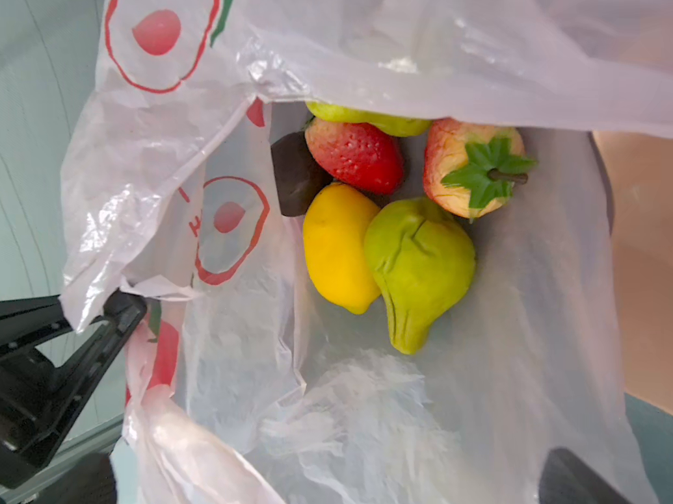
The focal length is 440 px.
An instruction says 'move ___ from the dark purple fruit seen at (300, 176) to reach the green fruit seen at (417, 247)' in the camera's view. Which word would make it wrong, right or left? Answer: left
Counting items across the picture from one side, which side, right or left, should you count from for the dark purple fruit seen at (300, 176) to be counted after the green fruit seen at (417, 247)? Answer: right
